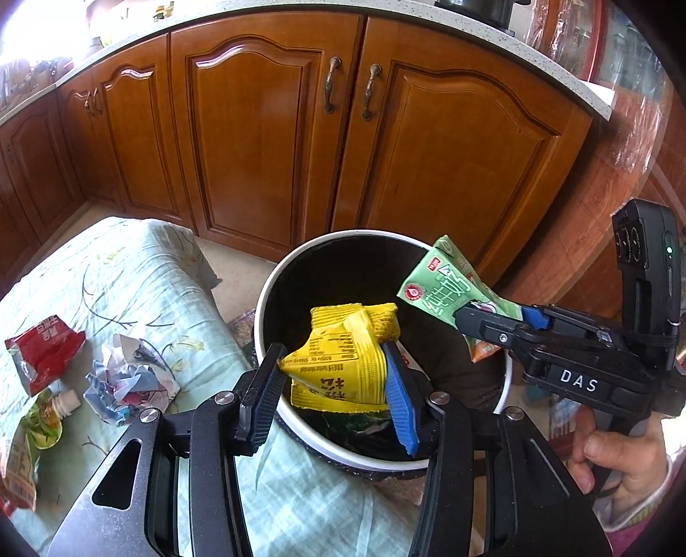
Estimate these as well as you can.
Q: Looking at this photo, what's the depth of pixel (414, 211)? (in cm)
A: The range from the camera to pixel (414, 211) is 53.8 centimeters.
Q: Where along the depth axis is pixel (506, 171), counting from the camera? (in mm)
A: Seen from the camera, pixel (506, 171) lies at a depth of 394 millimeters.
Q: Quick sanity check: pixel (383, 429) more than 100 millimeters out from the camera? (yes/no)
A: Yes
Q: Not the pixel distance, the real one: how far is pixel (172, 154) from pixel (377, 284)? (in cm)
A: The estimated distance from pixel (377, 284) to pixel (172, 154) is 69.3 centimeters.
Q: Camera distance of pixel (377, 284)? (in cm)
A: The z-distance from the camera to pixel (377, 284) is 28.0 centimeters.
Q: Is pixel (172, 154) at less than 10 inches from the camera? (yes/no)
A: No
